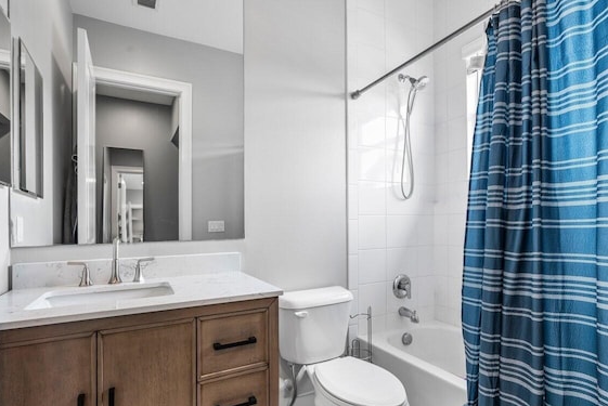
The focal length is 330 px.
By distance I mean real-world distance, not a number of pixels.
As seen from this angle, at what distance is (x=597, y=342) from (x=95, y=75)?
2.02 meters

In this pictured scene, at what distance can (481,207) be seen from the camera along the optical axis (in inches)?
49.3

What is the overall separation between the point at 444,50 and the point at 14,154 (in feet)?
8.54

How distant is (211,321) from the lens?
1122 millimetres

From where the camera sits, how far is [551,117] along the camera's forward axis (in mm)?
1119

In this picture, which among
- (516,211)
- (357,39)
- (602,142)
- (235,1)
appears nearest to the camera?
(602,142)

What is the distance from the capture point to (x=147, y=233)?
1521 millimetres

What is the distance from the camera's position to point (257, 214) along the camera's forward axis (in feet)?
5.84

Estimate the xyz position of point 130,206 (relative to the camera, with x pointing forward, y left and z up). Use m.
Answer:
(1.50, 0.80, -0.02)

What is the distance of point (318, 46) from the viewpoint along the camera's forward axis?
203cm

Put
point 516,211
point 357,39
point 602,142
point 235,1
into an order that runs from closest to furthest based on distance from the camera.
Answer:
point 602,142, point 516,211, point 235,1, point 357,39

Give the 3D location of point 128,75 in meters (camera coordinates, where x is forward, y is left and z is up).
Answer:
(1.52, 0.81, 0.58)

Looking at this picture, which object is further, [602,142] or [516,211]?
[516,211]

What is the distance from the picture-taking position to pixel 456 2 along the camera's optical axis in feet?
7.95

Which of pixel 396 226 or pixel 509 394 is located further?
pixel 396 226

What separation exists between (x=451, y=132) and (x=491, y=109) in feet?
4.01

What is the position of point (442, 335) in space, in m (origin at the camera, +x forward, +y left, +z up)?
(2.30, -0.94, -0.90)

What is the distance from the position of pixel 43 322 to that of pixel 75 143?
825mm

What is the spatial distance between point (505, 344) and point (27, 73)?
2.01 m

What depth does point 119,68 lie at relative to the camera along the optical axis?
150cm

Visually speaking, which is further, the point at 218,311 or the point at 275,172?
the point at 275,172

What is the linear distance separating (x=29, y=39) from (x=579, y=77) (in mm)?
1960

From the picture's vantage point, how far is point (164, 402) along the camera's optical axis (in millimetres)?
1028
